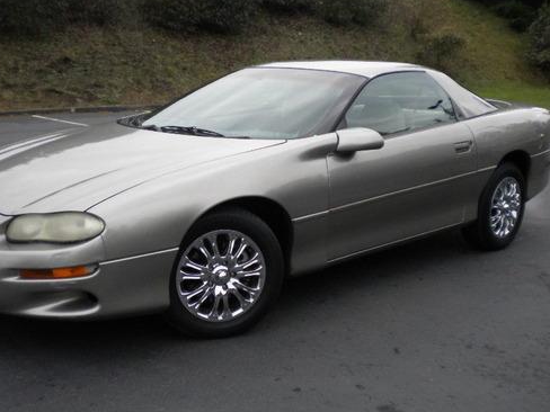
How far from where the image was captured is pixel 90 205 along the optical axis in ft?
12.1

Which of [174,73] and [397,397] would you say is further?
[174,73]

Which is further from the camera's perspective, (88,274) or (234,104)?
(234,104)

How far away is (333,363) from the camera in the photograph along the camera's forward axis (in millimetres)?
3882

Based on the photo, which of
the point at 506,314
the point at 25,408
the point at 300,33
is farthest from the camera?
the point at 300,33

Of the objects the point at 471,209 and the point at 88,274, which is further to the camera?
the point at 471,209

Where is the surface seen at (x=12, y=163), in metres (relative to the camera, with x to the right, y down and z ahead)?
(-1.46, -0.24, 4.40)

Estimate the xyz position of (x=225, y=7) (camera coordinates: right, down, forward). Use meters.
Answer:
(-1.23, -4.97, 19.81)

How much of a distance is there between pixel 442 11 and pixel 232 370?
2673cm

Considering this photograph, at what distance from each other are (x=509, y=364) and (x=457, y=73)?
21557mm

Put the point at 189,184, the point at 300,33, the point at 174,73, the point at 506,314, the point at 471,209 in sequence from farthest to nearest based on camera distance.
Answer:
the point at 300,33, the point at 174,73, the point at 471,209, the point at 506,314, the point at 189,184

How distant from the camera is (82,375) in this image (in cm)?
364

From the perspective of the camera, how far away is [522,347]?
4.14m

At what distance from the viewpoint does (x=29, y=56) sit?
16.5 meters

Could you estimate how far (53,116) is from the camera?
14148 millimetres

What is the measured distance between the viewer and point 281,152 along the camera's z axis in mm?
4345

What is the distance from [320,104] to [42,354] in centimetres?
217

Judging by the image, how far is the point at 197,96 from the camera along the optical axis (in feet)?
17.8

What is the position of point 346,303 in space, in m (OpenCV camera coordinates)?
(0.42, 0.58, 4.75)

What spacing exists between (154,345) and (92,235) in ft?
2.37

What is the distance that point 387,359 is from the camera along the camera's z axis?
394 centimetres

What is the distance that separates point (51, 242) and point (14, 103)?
11.9m

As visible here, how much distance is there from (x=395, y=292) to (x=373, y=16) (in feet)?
68.0
